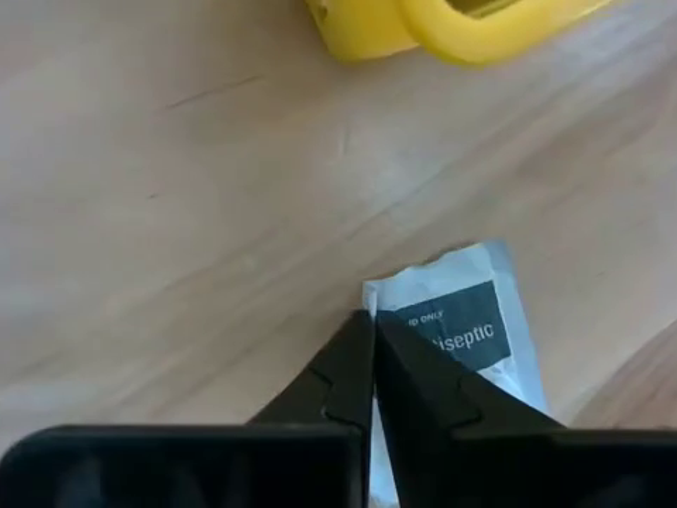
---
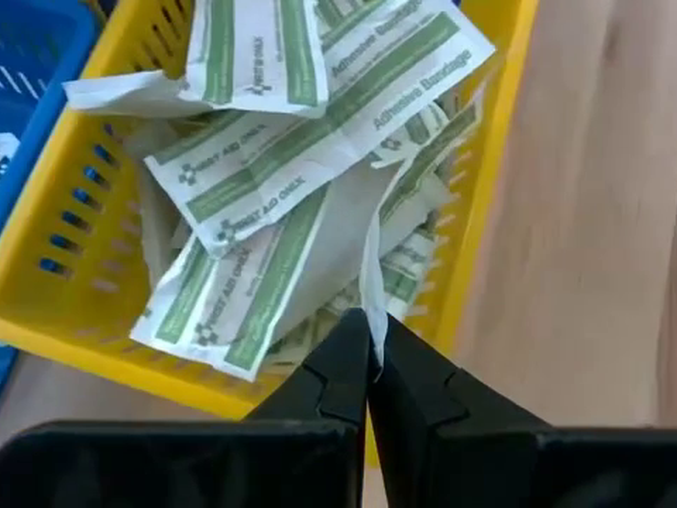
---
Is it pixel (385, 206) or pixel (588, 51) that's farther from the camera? In terms of distance to the camera, between pixel (385, 206) and pixel (588, 51) the larger belongs to pixel (588, 51).
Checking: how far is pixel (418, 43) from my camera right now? The distance from the camera to pixel (418, 43) is 0.117 m.
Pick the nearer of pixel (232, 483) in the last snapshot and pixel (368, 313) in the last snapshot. Of pixel (232, 483) in the last snapshot and pixel (368, 313) in the last snapshot, nearest the camera position is pixel (232, 483) in the last snapshot.
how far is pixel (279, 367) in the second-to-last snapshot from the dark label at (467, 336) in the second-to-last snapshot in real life The direct distance between the dark label at (467, 336) in the second-to-last snapshot and pixel (279, 367) in the second-to-last snapshot works out to 0.046 m.
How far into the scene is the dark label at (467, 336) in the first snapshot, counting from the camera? In camera coordinates, the dark label at (467, 336) in the first snapshot has a depth of 0.112 m.
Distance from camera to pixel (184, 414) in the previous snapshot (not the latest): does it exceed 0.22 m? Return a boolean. false
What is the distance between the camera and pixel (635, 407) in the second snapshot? Pixel (635, 407) in the second snapshot lies at roughly 0.173 m from the camera.
